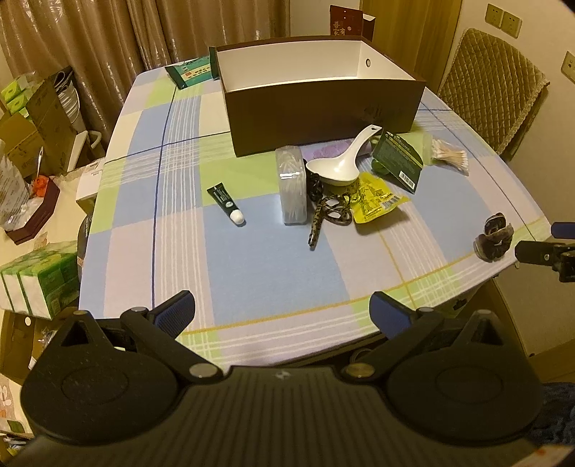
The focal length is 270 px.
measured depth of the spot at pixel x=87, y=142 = 1167 mm
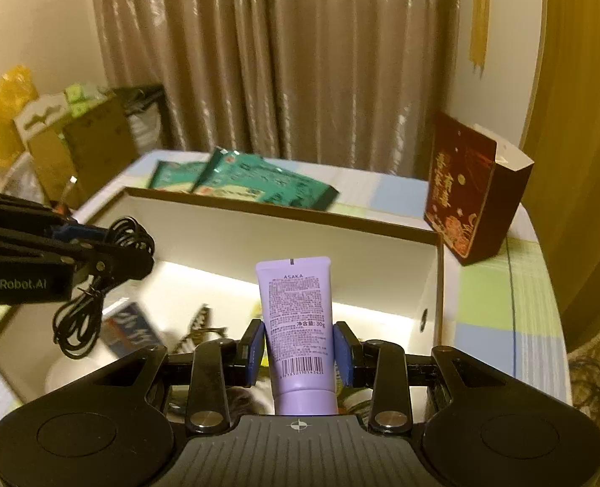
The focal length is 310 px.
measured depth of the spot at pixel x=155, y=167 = 586 mm
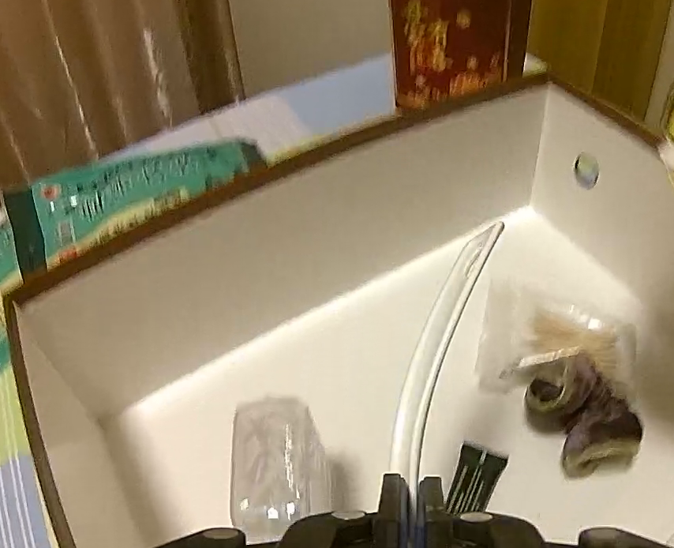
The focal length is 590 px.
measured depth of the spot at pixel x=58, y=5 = 1110 mm
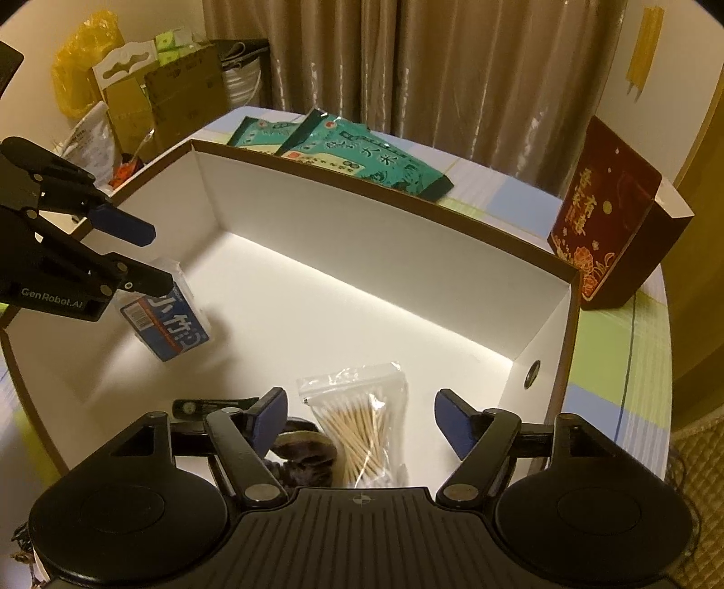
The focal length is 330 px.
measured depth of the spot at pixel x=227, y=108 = 1116 mm
